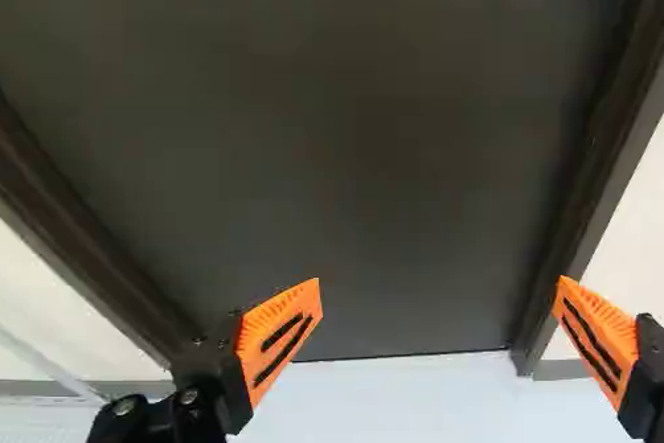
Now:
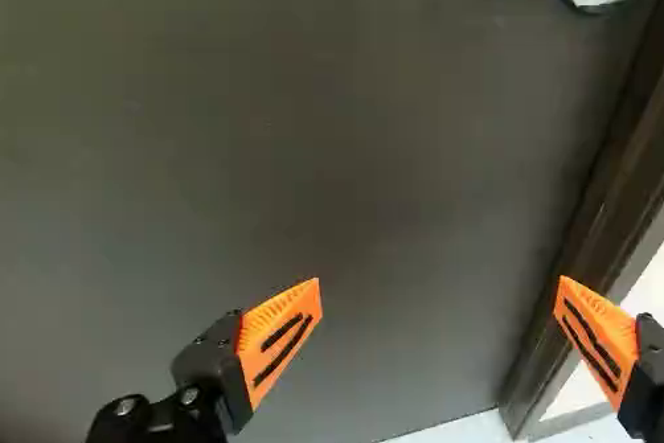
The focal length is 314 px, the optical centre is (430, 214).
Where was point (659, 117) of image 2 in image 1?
[631, 63]
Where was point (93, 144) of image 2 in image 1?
[282, 50]
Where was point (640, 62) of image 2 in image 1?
[622, 26]
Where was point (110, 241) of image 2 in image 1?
[272, 117]
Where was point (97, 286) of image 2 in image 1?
[254, 149]
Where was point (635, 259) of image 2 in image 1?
[615, 178]
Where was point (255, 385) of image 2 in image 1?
on the gripper
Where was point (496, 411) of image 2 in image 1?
[505, 352]
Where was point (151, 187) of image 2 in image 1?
[304, 82]
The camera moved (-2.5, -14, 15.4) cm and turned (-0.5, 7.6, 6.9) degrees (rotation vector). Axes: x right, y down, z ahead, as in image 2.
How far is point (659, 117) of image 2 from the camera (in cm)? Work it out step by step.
In image 1: (631, 63)
Lens distortion: small
Without the rotation = (631, 63) rotated by (0.5, -7.6, -6.9) degrees = (559, 51)
Disparity in x = 559 − 659 = -100 px
Pixels from centre = 559 − 430 = 129 px
Depth = (focal length × move right − pixels from centre × move ahead) ÷ disparity = (314 × (-2.5) − 129 × 15.4) ÷ (-100) = (-785 − 1986.6) ÷ (-100) = -2771.6 ÷ (-100) = 27.7 cm
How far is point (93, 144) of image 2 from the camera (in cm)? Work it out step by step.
In image 1: (282, 50)
Lens distortion: too large to triangulate
Estimated depth ≈ 22.4 cm
